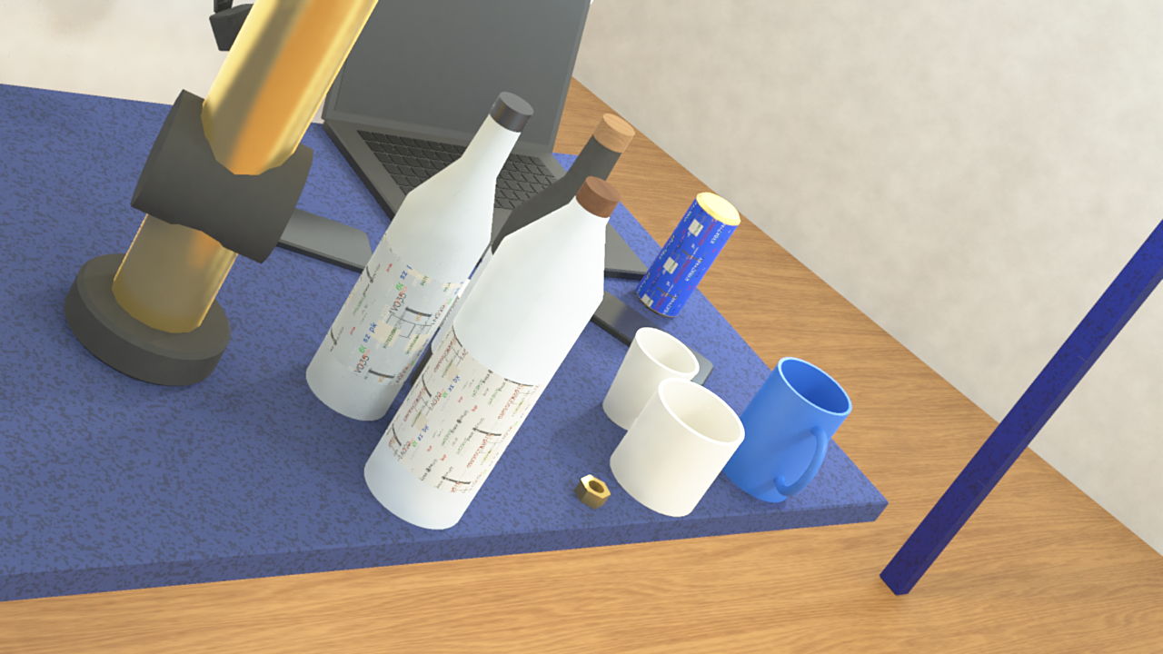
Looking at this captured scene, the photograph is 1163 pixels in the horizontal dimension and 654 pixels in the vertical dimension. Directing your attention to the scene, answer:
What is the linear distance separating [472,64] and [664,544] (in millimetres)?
1404

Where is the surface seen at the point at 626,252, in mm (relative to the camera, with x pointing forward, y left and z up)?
(2136, -49, 81)

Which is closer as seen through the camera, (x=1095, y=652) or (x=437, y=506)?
(x=437, y=506)

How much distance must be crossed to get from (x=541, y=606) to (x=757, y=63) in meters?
2.011

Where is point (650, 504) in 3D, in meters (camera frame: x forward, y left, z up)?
(1.751, -0.061, -0.159)

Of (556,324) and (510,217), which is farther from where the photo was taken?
(510,217)

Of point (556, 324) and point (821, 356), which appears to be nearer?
point (556, 324)

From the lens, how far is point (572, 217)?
144.5 centimetres

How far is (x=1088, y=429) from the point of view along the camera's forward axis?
4.433m

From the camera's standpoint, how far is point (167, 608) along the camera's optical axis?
2567 millimetres

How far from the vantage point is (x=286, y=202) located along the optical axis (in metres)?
1.455

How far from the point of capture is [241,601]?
2653 millimetres

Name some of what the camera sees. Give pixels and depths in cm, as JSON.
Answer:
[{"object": "can", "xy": [688, 254], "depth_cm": 204.2}, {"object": "cup", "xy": [646, 373], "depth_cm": 181.0}]

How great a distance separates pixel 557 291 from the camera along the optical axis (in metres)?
1.444

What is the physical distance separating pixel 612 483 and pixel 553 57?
0.635 metres

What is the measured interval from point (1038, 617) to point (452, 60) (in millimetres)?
2202

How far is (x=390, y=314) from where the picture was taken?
1.571m

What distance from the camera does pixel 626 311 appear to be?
2029 mm
